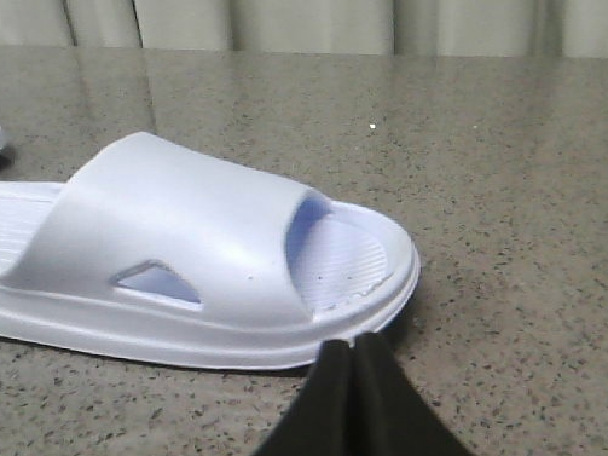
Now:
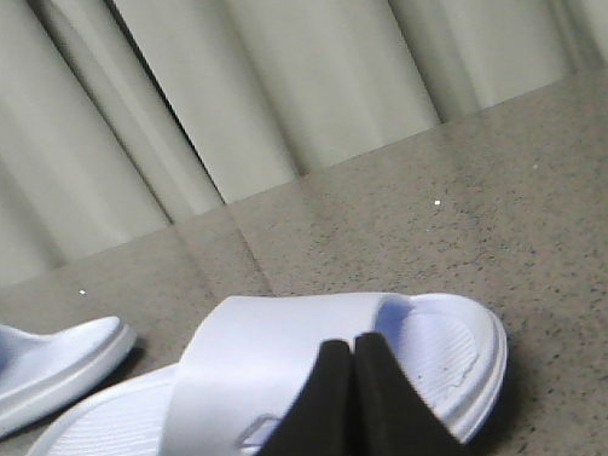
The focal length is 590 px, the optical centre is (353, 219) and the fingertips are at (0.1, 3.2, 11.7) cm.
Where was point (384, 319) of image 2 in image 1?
[303, 213]
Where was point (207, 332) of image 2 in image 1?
[107, 159]
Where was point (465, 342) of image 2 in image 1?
[377, 259]
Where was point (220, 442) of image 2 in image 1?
[92, 274]
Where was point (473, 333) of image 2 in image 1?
[388, 253]
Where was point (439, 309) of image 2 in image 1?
[358, 221]
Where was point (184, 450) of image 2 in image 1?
[46, 271]
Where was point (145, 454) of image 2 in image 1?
out of view
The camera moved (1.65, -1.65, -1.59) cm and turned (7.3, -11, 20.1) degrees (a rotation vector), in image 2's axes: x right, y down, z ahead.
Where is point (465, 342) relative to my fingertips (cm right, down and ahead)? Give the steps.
In image 1: (377, 259)
Lens distortion: small
Without the rotation = (377, 259) rotated by (-7.3, 11, -20.1) degrees = (518, 305)
Disparity in x = 518 - 465 = 53 px
Pixels from centre = 518 - 353 = 165 px
Depth = (focal length * move right - pixels from centre * move ahead) / disparity = (590 * 1.65 - 165 * (-1.59)) / 53 = (973.5 - (-262.35)) / 53 = 1235.85 / 53 = 23.3 cm
Right of the camera = (x - centre x) * depth / focal length = (465 - 353) * 23.3 / 590 = 4.4 cm
Down from the camera = (y - centre y) * depth / focal length = (342 - 219) * 23.3 / 590 = 4.9 cm
From the fingertips = (right, down, depth) - fingertips = (4.4, 4.9, 23.3) - (0.1, 3.2, 11.7) = (4.3, 1.7, 11.6) cm
Would the fingertips close on that exact spot? no
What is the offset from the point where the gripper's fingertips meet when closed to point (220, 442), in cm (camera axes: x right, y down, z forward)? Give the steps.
In image 1: (92, 274)
Lens distortion: small
Without the rotation = (92, 274) rotated by (-7.3, 11, -20.1) degrees = (257, 410)
Disparity in x = 257 - 220 = 37 px
Pixels from centre = 257 - 353 = -96 px
Depth = (focal length * move right - pixels from centre * move ahead) / disparity = (590 * 1.65 - (-96) * (-1.59)) / 37 = (973.5 - 152.64) / 37 = 820.86 / 37 = 22.2 cm
Right of the camera = (x - centre x) * depth / focal length = (220 - 353) * 22.2 / 590 = -5.0 cm
Down from the camera = (y - centre y) * depth / focal length = (442 - 219) * 22.2 / 590 = 8.4 cm
From the fingertips = (right, down, depth) - fingertips = (-5.0, 8.4, 22.2) - (0.1, 3.2, 11.7) = (-5.1, 5.2, 10.5) cm
Would the fingertips close on that exact spot? no
